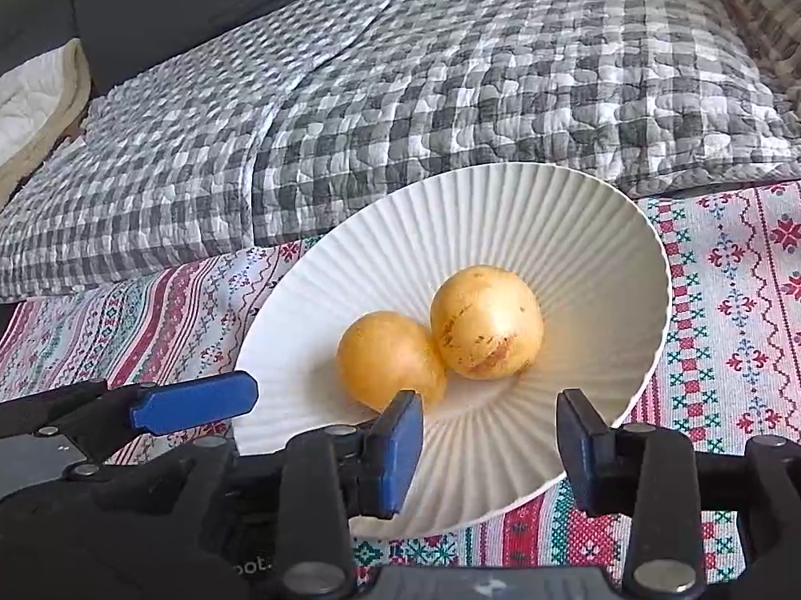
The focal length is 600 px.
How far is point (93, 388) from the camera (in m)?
0.184
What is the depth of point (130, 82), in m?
0.894
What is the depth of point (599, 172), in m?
0.310
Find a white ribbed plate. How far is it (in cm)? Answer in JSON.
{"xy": [593, 261], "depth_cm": 26.9}
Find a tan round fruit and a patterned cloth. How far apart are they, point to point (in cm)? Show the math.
Tan round fruit: at (486, 319), depth ≈ 24.7 cm
Patterned cloth: at (788, 337), depth ≈ 23.1 cm
Difference in the image plane ≈ 13.0 cm
Depth difference = 24.7 - 23.1 = 1.6 cm
Total distance = √(difference in the image plane² + depth difference²) = √(13.0² + 1.6²) = 13.1 cm
